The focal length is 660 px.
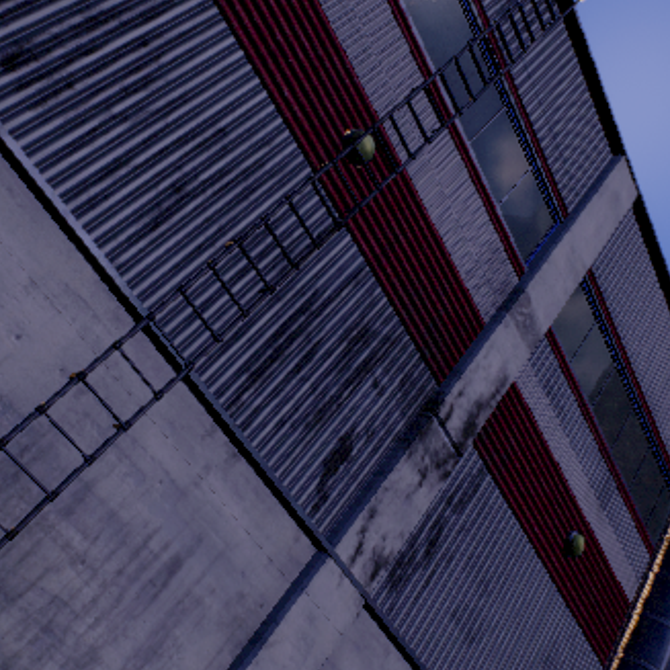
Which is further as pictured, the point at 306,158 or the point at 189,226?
the point at 306,158

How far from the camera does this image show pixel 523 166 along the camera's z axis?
452 inches

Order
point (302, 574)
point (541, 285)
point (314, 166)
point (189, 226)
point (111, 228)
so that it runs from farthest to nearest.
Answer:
point (541, 285), point (314, 166), point (302, 574), point (189, 226), point (111, 228)

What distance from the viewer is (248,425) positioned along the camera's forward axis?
749 cm

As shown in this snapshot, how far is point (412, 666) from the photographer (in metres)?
8.90

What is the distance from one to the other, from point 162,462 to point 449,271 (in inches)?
205

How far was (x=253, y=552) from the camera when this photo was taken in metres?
7.44

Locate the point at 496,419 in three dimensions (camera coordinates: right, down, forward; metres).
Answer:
(2.62, 1.37, 10.48)

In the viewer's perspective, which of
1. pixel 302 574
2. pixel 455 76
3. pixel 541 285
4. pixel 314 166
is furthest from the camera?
pixel 541 285

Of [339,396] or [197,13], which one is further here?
[339,396]

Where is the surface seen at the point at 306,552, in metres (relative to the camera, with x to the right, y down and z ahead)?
(-0.35, 2.67, 7.92)

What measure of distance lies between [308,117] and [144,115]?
2.19m

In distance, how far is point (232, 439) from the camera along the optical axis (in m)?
7.24

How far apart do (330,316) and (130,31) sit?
12.5 ft

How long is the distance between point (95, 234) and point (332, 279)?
3.02 metres

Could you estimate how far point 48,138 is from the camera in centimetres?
626

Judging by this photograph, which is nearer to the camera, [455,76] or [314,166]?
[314,166]

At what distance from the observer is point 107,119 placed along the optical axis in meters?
6.64

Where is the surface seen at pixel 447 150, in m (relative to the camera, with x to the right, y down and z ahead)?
(1.70, -2.76, 9.98)

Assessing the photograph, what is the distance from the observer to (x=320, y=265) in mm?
8291

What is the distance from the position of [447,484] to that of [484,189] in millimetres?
4673

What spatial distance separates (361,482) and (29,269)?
4.74m

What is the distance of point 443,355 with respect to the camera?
31.9 ft
